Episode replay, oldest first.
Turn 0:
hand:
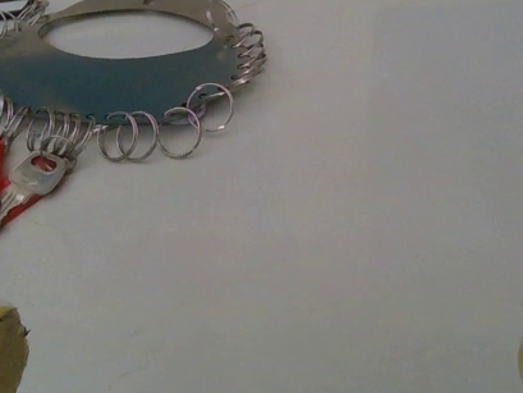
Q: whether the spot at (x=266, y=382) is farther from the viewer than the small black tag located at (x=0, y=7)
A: nope
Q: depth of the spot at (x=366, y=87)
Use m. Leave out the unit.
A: 0.235
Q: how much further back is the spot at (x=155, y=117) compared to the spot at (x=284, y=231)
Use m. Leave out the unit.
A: 0.042
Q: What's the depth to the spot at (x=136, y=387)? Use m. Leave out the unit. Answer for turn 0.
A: 0.170
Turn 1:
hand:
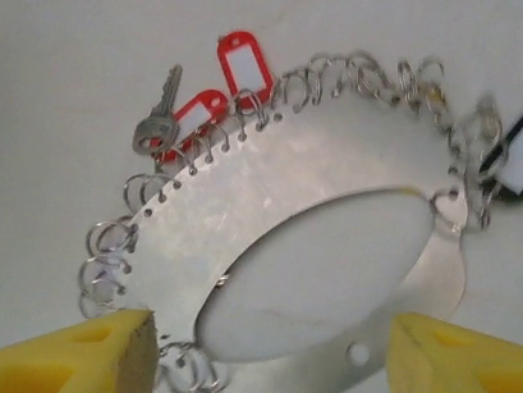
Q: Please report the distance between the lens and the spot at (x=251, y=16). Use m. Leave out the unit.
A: 0.268
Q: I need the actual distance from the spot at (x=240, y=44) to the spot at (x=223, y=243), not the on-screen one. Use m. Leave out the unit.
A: 0.107
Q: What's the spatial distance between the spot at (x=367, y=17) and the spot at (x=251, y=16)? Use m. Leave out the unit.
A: 0.064
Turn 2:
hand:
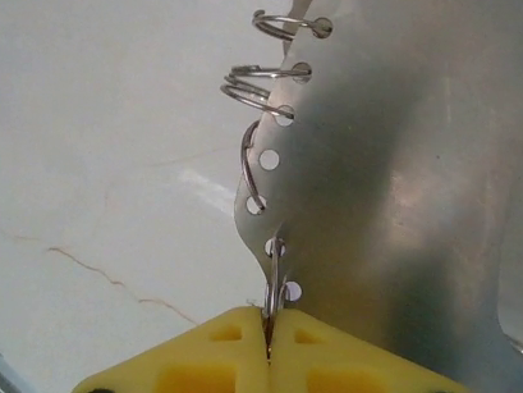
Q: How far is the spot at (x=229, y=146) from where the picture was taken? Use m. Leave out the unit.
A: 0.165
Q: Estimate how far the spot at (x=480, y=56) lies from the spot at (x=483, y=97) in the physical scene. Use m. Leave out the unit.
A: 0.010
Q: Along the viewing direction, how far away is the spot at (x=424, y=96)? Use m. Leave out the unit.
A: 0.122
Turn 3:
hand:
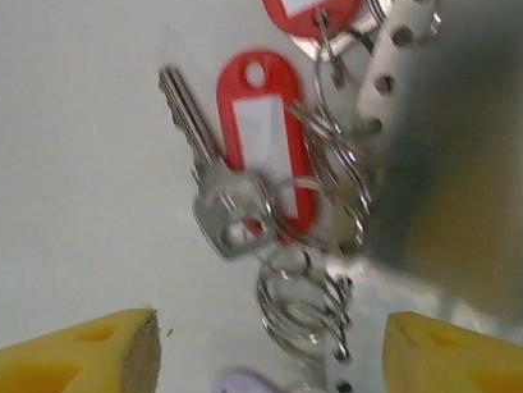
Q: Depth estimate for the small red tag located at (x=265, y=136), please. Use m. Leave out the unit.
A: 0.125
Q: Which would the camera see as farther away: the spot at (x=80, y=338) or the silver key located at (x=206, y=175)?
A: silver key located at (x=206, y=175)
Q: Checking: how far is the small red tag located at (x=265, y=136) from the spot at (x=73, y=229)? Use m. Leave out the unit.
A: 0.075
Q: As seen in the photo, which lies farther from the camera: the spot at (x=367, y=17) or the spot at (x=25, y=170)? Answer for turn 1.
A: spot at (x=25, y=170)
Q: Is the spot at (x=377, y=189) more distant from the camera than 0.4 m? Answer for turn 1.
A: nope
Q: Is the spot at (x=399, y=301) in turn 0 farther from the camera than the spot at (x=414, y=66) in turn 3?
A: yep
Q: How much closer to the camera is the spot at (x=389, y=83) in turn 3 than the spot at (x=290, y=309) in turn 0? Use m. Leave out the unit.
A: 0.068
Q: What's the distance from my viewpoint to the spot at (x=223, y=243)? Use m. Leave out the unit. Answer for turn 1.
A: 0.235
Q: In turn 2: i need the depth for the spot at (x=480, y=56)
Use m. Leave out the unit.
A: 0.120
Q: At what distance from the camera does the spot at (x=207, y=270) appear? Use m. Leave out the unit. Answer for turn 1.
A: 0.233
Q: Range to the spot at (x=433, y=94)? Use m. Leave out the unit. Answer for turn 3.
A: 0.106
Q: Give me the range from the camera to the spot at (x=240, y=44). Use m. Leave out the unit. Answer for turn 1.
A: 0.263
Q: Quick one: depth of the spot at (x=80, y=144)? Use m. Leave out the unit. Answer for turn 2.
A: 0.193
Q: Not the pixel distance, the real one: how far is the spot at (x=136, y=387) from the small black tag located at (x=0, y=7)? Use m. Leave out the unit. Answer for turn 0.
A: 0.291
